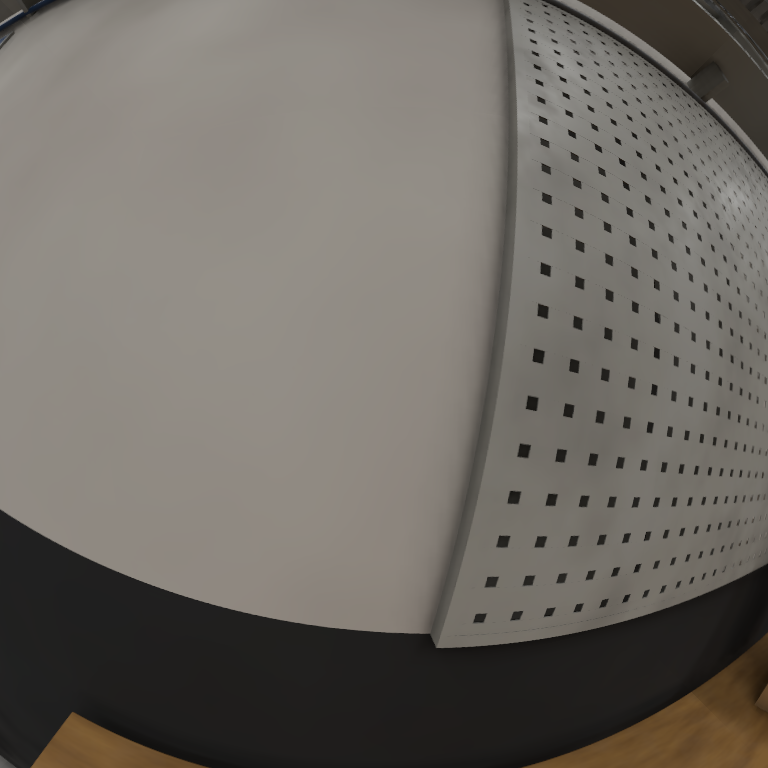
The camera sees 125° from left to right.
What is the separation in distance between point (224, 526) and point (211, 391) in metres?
0.108

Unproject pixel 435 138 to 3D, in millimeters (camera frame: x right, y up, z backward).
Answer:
(50, 237, -282)

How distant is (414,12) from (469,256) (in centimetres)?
40.3

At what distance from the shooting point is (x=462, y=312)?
278 millimetres

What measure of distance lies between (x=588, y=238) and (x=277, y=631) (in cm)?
45.8

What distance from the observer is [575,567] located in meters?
0.264

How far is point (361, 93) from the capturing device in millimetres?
274

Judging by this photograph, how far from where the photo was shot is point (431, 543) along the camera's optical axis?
0.268 m

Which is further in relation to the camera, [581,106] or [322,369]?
[581,106]

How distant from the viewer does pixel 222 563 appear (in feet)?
0.801

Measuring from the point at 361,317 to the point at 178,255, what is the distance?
0.166m

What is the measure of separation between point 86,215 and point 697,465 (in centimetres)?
71.6

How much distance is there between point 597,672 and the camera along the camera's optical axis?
293 mm

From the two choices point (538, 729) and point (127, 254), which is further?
point (538, 729)

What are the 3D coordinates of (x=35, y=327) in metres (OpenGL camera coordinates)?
(-0.342, 0.055, -0.223)

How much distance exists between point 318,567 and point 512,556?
159mm

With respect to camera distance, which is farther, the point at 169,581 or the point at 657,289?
the point at 657,289

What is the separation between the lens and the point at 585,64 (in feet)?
0.986

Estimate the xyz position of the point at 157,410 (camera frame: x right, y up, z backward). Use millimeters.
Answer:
(-181, -21, -242)

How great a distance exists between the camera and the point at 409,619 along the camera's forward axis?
10.37 inches

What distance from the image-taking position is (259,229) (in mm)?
258
